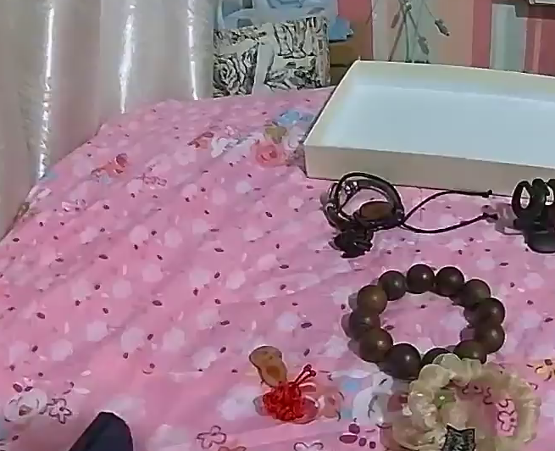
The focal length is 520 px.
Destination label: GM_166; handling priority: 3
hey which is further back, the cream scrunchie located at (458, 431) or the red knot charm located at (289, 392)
red knot charm

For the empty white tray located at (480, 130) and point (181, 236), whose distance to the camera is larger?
empty white tray located at (480, 130)

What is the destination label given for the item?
The destination label is GM_166.

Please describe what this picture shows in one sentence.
The picture shows a pink floral cloth on which lie a brown beaded bracelet, a dark cord bracelet, a cream ruffled hair tie, a small red ornament and an open white box, with a pale shiny curtain to the left.

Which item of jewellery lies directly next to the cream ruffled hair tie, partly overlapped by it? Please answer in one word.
Bracelet

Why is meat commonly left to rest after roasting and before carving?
Resting allows the meat to retain more of its juices when it is carved.

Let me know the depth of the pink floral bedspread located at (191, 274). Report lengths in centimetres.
37.0

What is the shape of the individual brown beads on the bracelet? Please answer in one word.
Round

